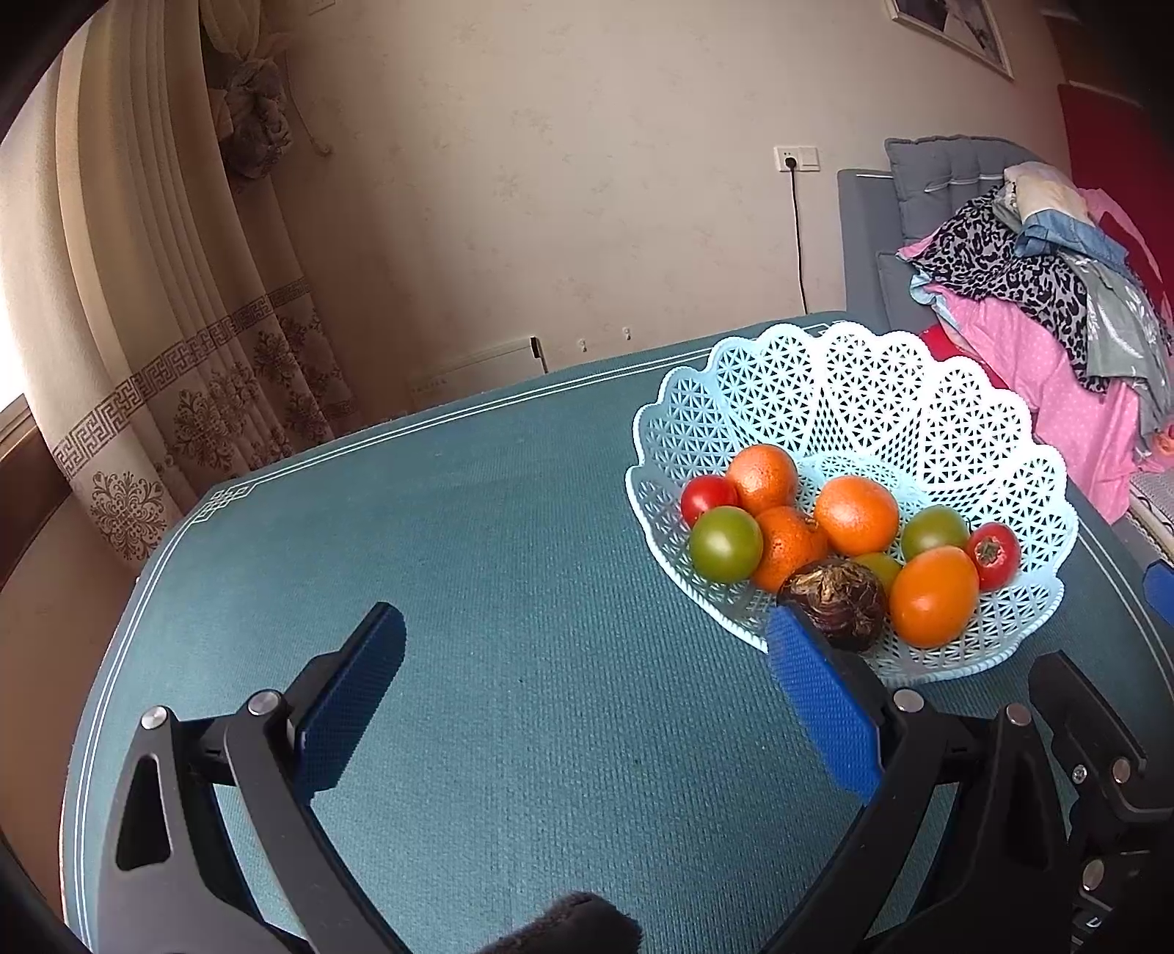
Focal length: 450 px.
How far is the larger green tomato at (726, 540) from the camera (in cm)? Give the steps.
Physical size ≈ 2.9 cm
Edge pixels: (726, 505), (726, 583)
Size in the image = 583 - 505 = 78 px
Distance = focal length × physical size / size in the image = 450 × 2.9 / 78 = 16.7 cm
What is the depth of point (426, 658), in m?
0.201
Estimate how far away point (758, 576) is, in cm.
16.9
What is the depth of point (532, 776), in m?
0.148
